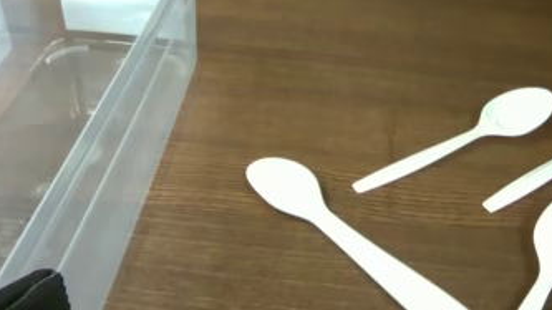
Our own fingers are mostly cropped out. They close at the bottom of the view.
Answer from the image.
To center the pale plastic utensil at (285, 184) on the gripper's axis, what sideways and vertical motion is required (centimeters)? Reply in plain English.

Aligning the claw with the pale plastic utensil at (285, 184) in the tool frame takes 2.7 centimetres left and 10.2 centimetres down.

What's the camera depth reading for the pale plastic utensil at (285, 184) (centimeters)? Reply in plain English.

The pale plastic utensil at (285, 184) has a depth from the camera of 31.3 centimetres.

